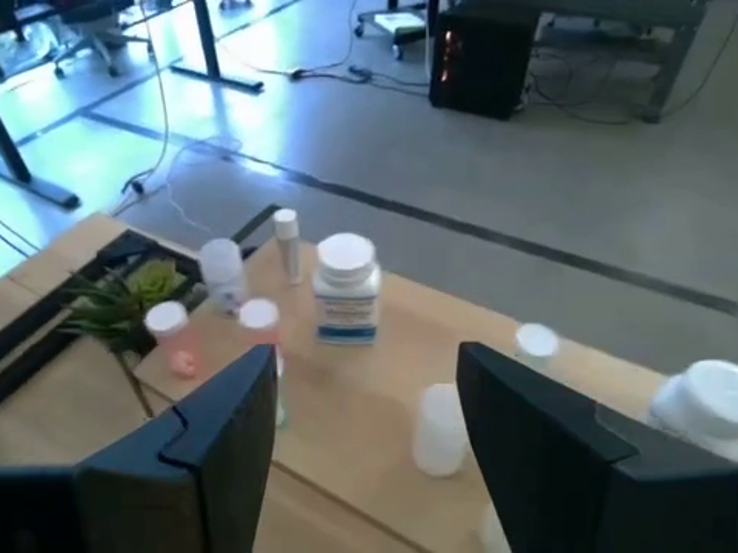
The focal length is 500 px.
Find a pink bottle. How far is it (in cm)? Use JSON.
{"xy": [166, 321], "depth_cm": 34.1}
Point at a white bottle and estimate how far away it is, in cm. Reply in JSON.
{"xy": [346, 275], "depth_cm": 34.1}
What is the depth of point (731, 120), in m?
2.555
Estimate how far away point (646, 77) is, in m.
2.929
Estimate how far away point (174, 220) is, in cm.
213.1
